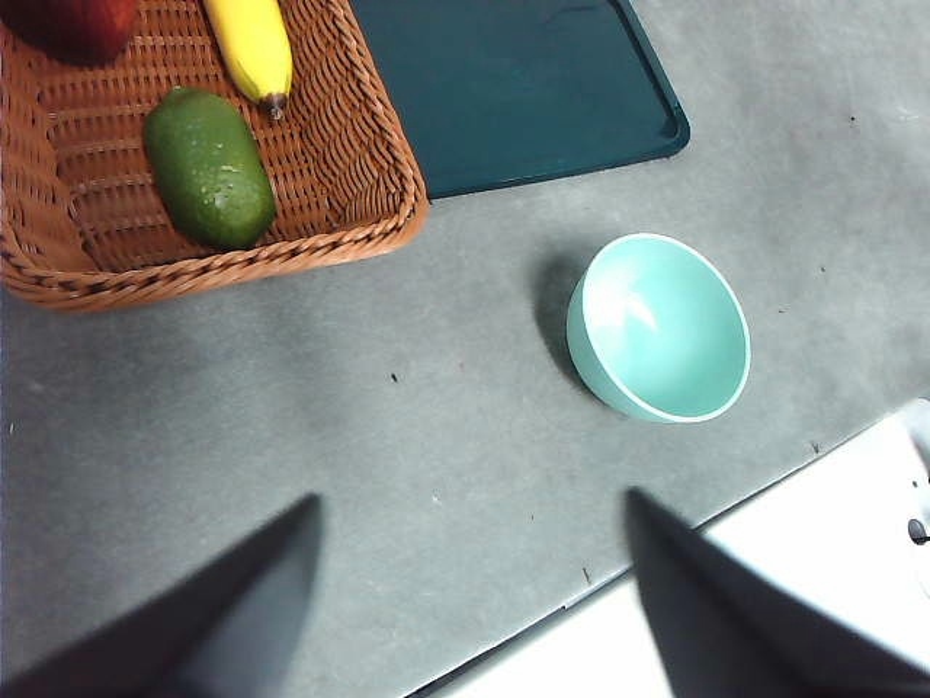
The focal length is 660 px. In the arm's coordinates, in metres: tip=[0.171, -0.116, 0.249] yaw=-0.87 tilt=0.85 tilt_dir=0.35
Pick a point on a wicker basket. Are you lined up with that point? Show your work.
Wicker basket: pixel (220, 271)
Where the gripper would land, going straight down: (310, 596)
Error right in the picture ~ -0.061 m
Error up in the picture ~ 0.130 m
Picture right, in the arm's axes = (cos(yaw), sin(yaw)) = (cos(-0.87), sin(-0.87)) = (0.645, -0.764)
Picture up, in the arm's axes = (-sin(yaw), cos(yaw)) = (0.764, 0.645)
Move = error right * picture right + error up * picture up = -0.061 * (0.645, -0.764) + 0.130 * (0.764, 0.645) = (0.060, 0.130) m
New position = tip + move = (0.171, -0.116) + (0.060, 0.130) = (0.231, 0.014) m
Length of the move = sqrt(0.060**2 + 0.130**2) = 0.143 m
Lined up (within 0.02 m)? 0.143 >= 0.02, so no
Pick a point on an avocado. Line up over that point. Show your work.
Avocado: pixel (208, 169)
Where the gripper would land, going straight down: (310, 596)
Error right in the picture ~ -0.073 m
Error up in the picture ~ 0.177 m
Picture right, in the arm's axes = (cos(yaw), sin(yaw)) = (cos(-0.87), sin(-0.87)) = (0.645, -0.764)
Picture up, in the arm's axes = (-sin(yaw), cos(yaw)) = (0.764, 0.645)
Move = error right * picture right + error up * picture up = -0.073 * (0.645, -0.764) + 0.177 * (0.764, 0.645) = (0.088, 0.170) m
New position = tip + move = (0.171, -0.116) + (0.088, 0.170) = (0.259, 0.054) m
Length of the move = sqrt(0.088**2 + 0.170**2) = 0.191 m
Lined up before the move (within 0.02 m)? 0.191 >= 0.02, so no
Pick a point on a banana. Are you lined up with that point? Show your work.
Banana: pixel (249, 42)
Where the gripper would land, going straight down: (310, 596)
Error right in the picture ~ -0.066 m
Error up in the picture ~ 0.270 m
Picture right, in the arm's axes = (cos(yaw), sin(yaw)) = (cos(-0.87), sin(-0.87)) = (0.645, -0.764)
Picture up, in the arm's axes = (-sin(yaw), cos(yaw)) = (0.764, 0.645)
Move = error right * picture right + error up * picture up = -0.066 * (0.645, -0.764) + 0.270 * (0.764, 0.645) = (0.164, 0.225) m
New position = tip + move = (0.171, -0.116) + (0.164, 0.225) = (0.335, 0.109) m
Length of the move = sqrt(0.164**2 + 0.225**2) = 0.278 m
Lined up (within 0.02 m)? 0.278 >= 0.02, so no
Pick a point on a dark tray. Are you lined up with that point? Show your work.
Dark tray: pixel (509, 87)
Where the gripper would land, going straight down: (310, 596)
Error right in the picture ~ 0.106 m
Error up in the picture ~ 0.344 m
Picture right, in the arm's axes = (cos(yaw), sin(yaw)) = (cos(-0.87), sin(-0.87)) = (0.645, -0.764)
Picture up, in the arm's axes = (-sin(yaw), cos(yaw)) = (0.764, 0.645)
Move = error right * picture right + error up * picture up = 0.106 * (0.645, -0.764) + 0.344 * (0.764, 0.645) = (0.331, 0.141) m
New position = tip + move = (0.171, -0.116) + (0.331, 0.141) = (0.502, 0.025) m
Length of the move = sqrt(0.331**2 + 0.141**2) = 0.360 m
Lined up (within 0.02 m)? 0.360 >= 0.02, so no
